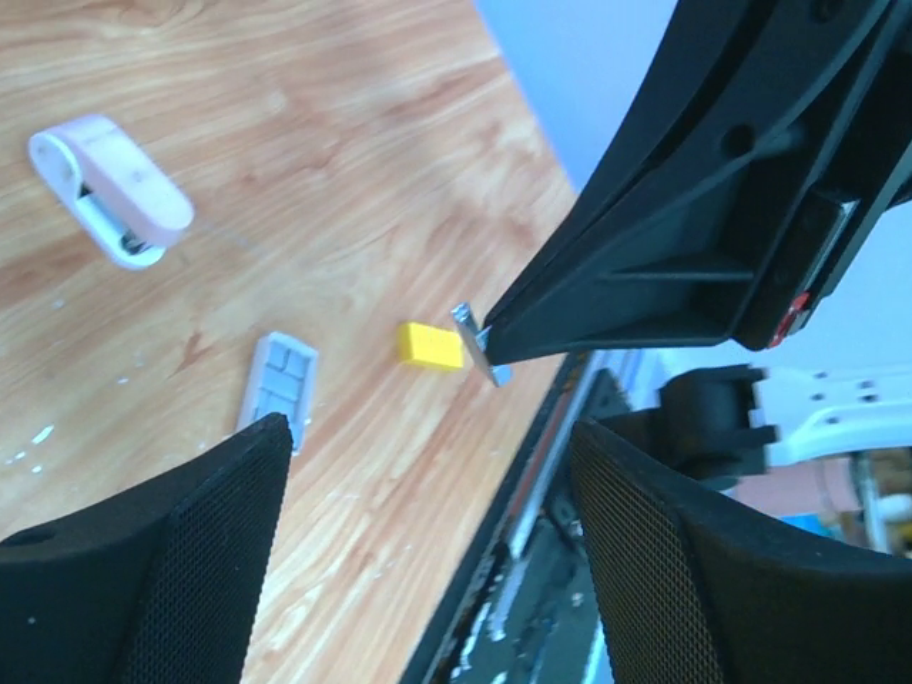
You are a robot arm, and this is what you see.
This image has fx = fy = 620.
How much approach distance remains between the fingertips and the small pink stapler at pixel [118, 193]?
[A] 2.6 inches [B] 1.4 inches [C] 4.8 inches
C
can u tell if the small pink stapler at pixel [118, 193] is left or right of gripper
[A] left [B] right
A
